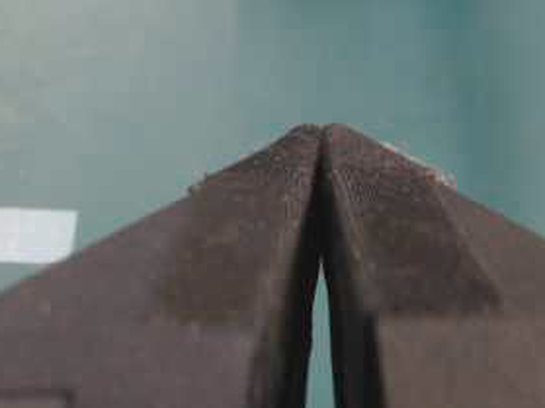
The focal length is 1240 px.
What's the camera depth reading for point 180,41? Reply in plain English.
It's 0.368 metres away.
Quick one: depth of point 127,211? Reply in plain English.
I'd say 0.328 metres.
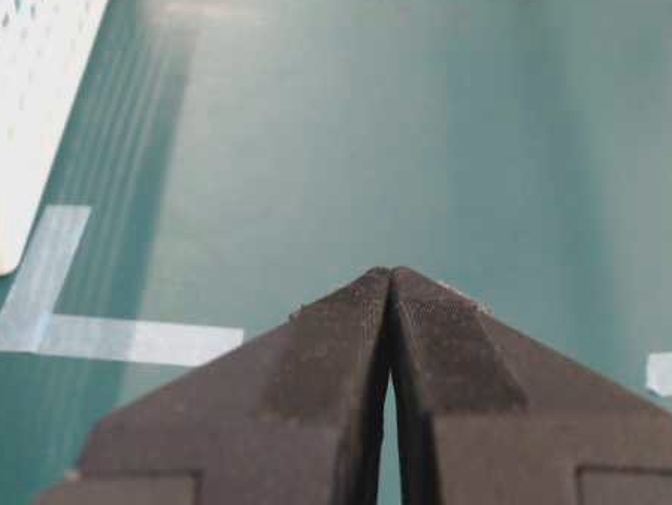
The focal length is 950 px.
What's the camera depth reading for point 502,287? Reply in plain English.
It's 0.345 metres away.
Quick one: depth of point 463,389? Reply in plain English.
I'd say 0.089 metres.
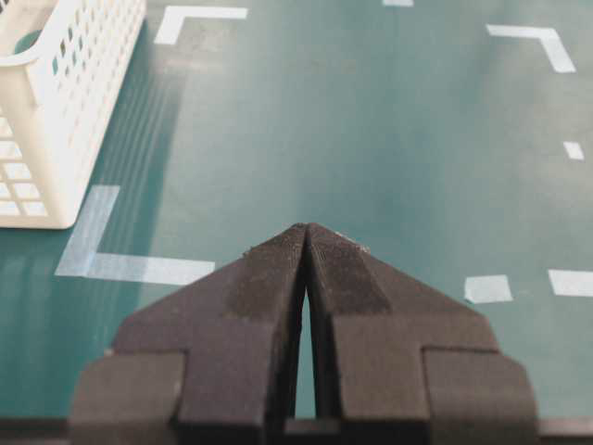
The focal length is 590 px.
What's the camera depth reading for point 150,265? Reply in plain English.
It's 0.323 metres away.
Quick one: depth of point 230,273? Reply in plain English.
I'd say 0.104 metres.
